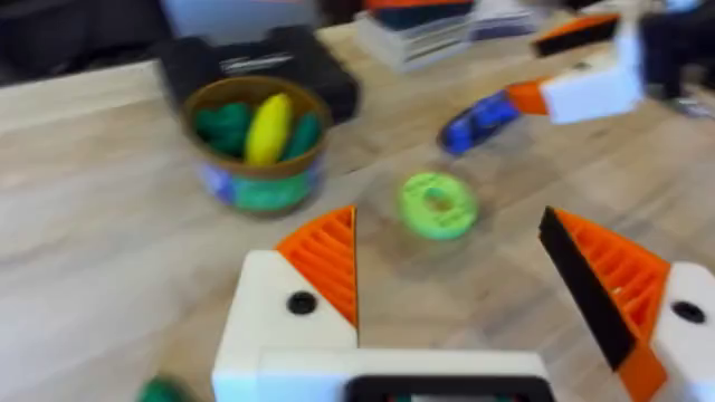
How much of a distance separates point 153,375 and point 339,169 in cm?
29.3

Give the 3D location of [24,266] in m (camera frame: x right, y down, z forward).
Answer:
(-0.306, 0.057, 0.376)

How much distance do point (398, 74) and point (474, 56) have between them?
0.562ft

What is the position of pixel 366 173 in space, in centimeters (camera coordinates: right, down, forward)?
(1.6, -4.0, 51.1)

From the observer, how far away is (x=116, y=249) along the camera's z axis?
1.310 ft

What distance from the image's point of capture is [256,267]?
152 mm

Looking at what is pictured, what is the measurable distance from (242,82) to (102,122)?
0.21 metres

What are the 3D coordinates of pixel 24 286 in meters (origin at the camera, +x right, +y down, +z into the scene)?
(-0.296, 0.073, 0.365)

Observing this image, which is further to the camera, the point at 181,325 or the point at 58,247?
the point at 58,247

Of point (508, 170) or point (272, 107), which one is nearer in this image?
point (272, 107)

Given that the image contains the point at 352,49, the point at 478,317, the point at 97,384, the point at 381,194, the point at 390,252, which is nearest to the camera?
the point at 97,384

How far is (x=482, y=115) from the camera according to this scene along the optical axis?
1.806 feet

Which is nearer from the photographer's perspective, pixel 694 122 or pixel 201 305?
pixel 201 305

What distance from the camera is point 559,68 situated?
75.2 centimetres

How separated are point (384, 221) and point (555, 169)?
0.28 metres

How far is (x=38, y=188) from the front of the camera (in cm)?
42.9

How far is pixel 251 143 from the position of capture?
399mm

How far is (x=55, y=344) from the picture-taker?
34.0cm

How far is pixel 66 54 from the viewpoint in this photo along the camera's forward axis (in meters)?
1.19

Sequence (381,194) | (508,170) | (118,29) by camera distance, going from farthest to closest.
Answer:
(118,29)
(508,170)
(381,194)

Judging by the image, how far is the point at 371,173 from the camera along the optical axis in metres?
0.51

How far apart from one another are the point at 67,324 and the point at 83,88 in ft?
1.09

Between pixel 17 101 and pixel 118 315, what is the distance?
33.7 cm
